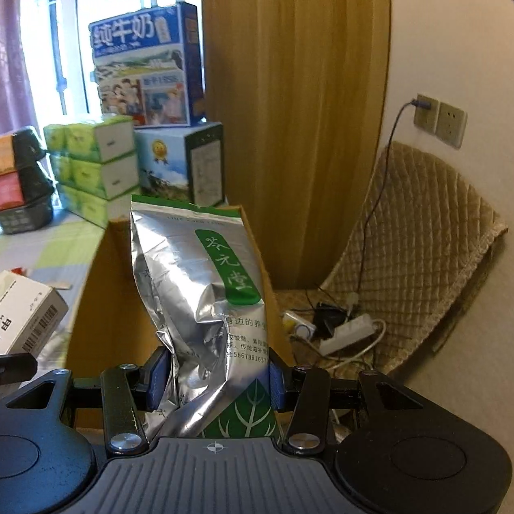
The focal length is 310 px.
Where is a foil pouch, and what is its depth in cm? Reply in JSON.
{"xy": [196, 269], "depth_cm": 13.1}
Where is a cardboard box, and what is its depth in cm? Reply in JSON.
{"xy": [146, 52], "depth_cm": 47.2}
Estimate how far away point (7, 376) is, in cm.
14.3
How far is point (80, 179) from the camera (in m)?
0.612
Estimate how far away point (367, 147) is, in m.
0.745
